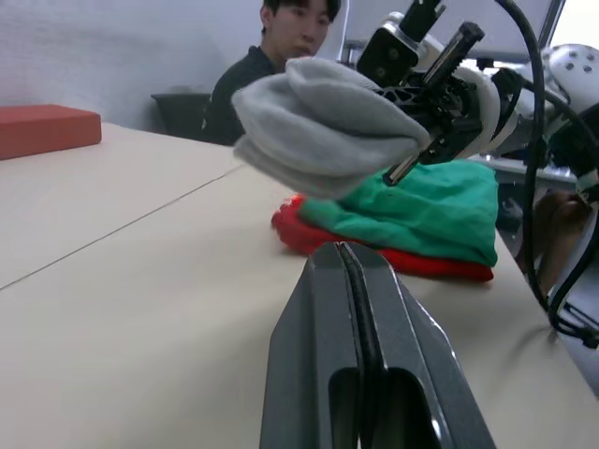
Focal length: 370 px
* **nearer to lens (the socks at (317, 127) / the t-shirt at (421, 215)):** the socks
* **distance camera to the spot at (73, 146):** 0.601 metres
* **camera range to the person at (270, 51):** 0.947 metres
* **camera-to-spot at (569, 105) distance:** 0.257 metres
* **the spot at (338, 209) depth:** 0.359 metres
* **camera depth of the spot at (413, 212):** 0.357 metres
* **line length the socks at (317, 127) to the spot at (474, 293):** 0.249 metres
